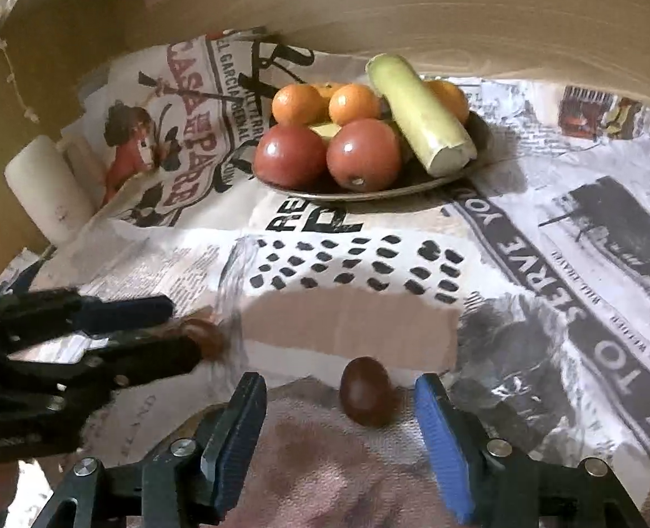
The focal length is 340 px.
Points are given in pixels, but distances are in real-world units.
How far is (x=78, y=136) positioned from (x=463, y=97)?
45.8 cm

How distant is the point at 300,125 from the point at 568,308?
7.48 inches

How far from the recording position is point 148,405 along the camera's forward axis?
0.461ft

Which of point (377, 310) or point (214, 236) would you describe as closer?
point (377, 310)

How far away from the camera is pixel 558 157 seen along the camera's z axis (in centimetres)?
22.8

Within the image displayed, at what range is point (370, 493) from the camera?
3.69 inches

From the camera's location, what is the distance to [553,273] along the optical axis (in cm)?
14.8

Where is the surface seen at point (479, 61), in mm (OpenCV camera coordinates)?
(166, -229, 305)

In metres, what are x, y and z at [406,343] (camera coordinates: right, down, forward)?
(0.034, 0.033, 0.139)

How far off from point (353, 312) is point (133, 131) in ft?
1.255

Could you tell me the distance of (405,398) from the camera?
120mm

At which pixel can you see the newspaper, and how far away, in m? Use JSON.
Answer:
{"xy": [597, 275], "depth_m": 0.138}

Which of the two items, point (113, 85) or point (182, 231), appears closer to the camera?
point (182, 231)

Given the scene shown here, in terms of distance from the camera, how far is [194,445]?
72mm

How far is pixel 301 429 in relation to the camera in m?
0.120

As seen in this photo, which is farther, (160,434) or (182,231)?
(182,231)

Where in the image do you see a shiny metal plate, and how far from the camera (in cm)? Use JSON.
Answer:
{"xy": [403, 186], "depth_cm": 20.9}

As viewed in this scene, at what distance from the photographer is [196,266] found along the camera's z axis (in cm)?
22.2

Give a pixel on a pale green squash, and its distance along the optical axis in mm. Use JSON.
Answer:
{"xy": [416, 114], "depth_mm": 191}

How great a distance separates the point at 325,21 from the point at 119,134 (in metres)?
0.292
